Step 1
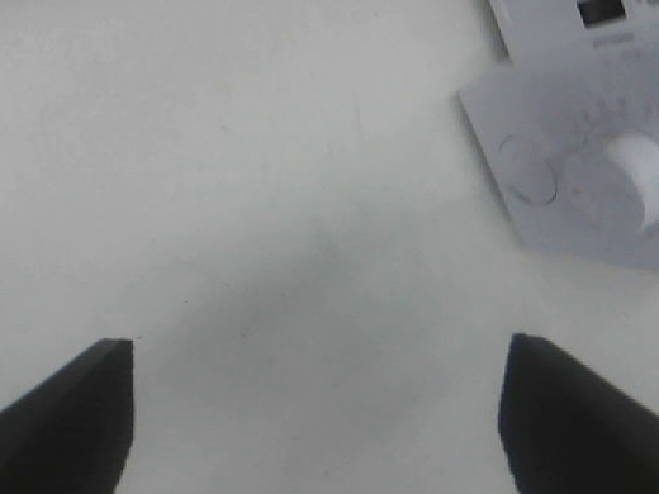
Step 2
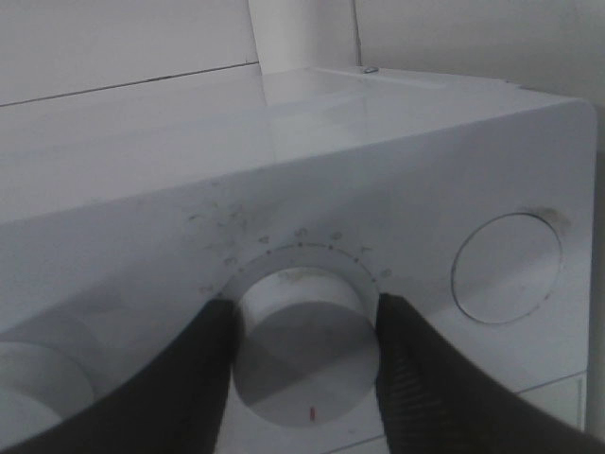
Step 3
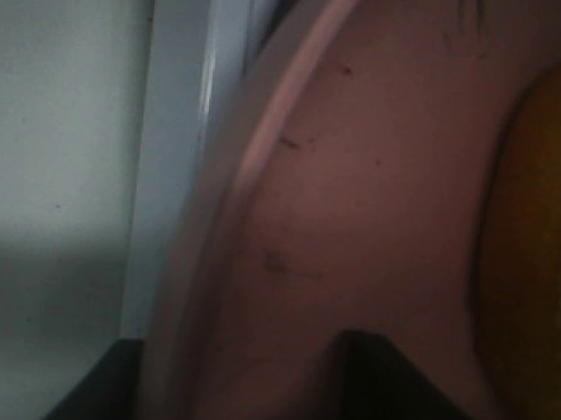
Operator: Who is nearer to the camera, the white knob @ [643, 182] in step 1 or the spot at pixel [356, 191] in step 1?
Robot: white knob @ [643, 182] in step 1
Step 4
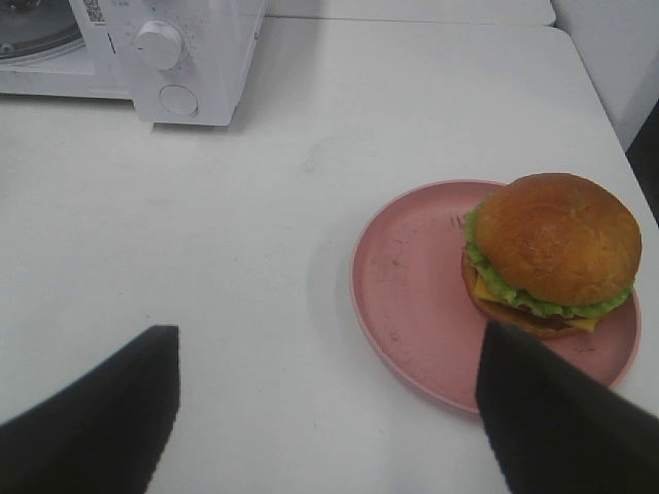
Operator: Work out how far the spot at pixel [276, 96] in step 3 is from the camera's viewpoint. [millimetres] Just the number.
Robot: 97
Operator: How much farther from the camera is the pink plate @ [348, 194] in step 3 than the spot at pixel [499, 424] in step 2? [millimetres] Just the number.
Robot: 62
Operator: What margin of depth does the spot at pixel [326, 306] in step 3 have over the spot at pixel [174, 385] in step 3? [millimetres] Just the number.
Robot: 34
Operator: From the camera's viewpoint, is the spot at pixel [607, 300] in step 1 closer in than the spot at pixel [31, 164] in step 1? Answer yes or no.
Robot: No.
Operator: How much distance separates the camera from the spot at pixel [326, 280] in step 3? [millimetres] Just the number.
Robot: 127
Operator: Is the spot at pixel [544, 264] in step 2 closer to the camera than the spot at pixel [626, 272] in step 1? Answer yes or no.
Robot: Yes.
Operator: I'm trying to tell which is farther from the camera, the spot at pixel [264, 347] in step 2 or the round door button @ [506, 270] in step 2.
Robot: round door button @ [506, 270] in step 2
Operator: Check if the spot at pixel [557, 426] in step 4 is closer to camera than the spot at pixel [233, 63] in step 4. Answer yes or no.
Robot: Yes.
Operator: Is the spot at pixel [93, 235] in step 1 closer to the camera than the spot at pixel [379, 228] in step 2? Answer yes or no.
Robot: No.
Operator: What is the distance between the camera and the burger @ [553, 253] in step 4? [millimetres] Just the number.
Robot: 330
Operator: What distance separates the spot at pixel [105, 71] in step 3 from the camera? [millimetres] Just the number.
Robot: 157
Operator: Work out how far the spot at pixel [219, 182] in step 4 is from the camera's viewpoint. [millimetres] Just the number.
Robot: 493
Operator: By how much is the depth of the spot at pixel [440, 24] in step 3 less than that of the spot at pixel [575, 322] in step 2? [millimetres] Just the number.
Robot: 22
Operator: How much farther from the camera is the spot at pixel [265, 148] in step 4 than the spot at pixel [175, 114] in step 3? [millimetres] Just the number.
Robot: 397
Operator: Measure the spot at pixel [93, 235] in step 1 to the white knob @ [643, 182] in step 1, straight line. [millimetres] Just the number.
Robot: 219
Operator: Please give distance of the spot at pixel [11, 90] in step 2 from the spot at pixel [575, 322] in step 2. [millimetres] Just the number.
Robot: 813
